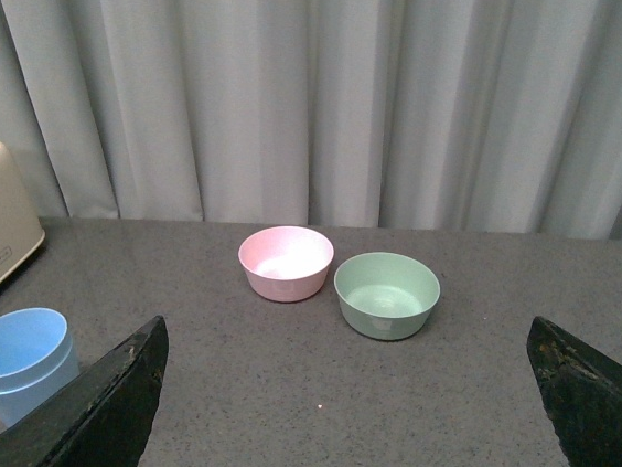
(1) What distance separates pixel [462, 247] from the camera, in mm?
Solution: 663 mm
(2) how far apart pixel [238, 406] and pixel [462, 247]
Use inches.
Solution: 16.2 in
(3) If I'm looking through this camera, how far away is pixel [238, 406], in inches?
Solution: 16.3 in
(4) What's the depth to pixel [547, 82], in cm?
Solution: 59.4 cm
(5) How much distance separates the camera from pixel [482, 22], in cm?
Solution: 56.3 cm
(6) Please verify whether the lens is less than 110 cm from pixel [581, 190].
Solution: yes
